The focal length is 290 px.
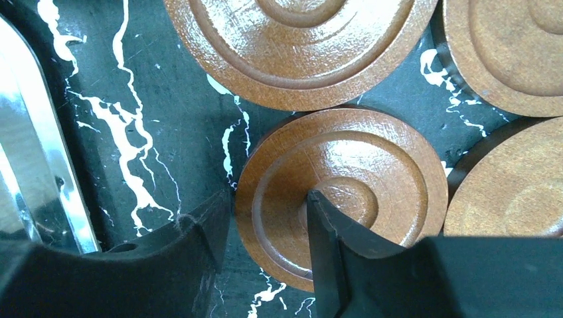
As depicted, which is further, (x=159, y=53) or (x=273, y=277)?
(x=273, y=277)

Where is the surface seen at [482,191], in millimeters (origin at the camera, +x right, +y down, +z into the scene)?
(103, 15, 147)

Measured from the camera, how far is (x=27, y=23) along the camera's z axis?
125mm

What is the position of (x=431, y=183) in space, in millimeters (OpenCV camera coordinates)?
(73, 11, 141)

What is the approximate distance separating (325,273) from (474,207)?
108 mm

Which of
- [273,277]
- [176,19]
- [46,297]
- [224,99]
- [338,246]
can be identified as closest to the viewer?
[46,297]

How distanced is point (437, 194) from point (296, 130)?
79 millimetres

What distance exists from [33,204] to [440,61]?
8.78 inches

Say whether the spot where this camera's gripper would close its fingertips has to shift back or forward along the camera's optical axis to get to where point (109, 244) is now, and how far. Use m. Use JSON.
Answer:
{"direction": "forward", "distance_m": 0.020}

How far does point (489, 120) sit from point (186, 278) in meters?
0.15

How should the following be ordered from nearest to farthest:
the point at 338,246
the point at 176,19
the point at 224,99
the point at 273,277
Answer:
the point at 338,246 → the point at 176,19 → the point at 224,99 → the point at 273,277

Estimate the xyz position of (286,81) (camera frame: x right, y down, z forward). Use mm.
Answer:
(2, -35, 125)

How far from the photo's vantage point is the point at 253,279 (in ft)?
0.59

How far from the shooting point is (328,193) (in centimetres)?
14.8

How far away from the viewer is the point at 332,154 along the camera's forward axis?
13.8 centimetres

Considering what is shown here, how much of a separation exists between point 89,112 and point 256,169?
8.7cm

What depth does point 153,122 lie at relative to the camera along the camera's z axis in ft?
0.47

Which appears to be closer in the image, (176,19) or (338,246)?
(338,246)

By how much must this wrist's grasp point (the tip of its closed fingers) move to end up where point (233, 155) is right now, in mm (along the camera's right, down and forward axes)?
(-17, -21, -1)

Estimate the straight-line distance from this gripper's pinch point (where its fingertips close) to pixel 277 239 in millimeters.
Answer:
26

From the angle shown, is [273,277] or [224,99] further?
[273,277]

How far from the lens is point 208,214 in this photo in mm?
106

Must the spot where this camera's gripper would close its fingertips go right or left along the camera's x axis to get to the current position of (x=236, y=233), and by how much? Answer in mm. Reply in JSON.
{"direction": "left", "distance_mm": 19}

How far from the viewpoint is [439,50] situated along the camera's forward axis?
4.96 inches

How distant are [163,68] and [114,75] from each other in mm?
24

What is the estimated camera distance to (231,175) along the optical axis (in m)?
0.15

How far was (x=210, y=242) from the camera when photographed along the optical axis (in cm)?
10.5
